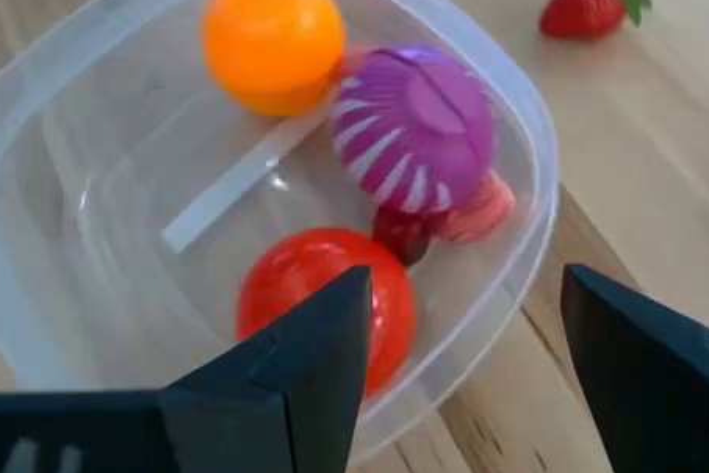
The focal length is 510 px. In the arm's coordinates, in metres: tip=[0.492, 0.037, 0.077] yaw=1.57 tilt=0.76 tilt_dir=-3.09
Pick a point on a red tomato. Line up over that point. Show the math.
Red tomato: at (288, 271)
Spot straight below the gripper: (467, 339)
Gap right in the picture ~ -0.051 m
Gap up in the picture ~ 0.012 m
Picture right, in the arm's axes = (cos(yaw), sin(yaw)) = (cos(1.57), sin(1.57)) = (0.001, 1.000)
Picture up, in the arm's axes = (-sin(yaw), cos(yaw)) = (-1.000, 0.001)
Move = gap right * picture right + gap up * picture up = -0.051 * (0.001, 1.000) + 0.012 * (-1.000, 0.001) = (-0.012, -0.051) m
New position = tip + move = (0.492, 0.037) + (-0.012, -0.051) = (0.480, -0.014) m
Distance to move = sqrt((-0.012)**2 + (-0.051)**2) = 0.052 m
Lined up to begin with (within 0.02 m)? 0.052 >= 0.02, so no
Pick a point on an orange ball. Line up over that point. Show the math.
Orange ball: at (274, 36)
Spot straight below the gripper: (467, 339)
Gap right in the picture ~ -0.063 m
Gap up in the picture ~ 0.091 m
Picture right, in the arm's axes = (cos(yaw), sin(yaw)) = (cos(1.57), sin(1.57)) = (0.001, 1.000)
Picture up, in the arm's axes = (-sin(yaw), cos(yaw)) = (-1.000, 0.001)
Move = gap right * picture right + gap up * picture up = -0.063 * (0.001, 1.000) + 0.091 * (-1.000, 0.001) = (-0.091, -0.063) m
New position = tip + move = (0.492, 0.037) + (-0.091, -0.063) = (0.401, -0.026) m
Distance to move = sqrt((-0.091)**2 + (-0.063)**2) = 0.111 m
Lined up to begin with (within 0.02 m)? 0.111 >= 0.02, so no
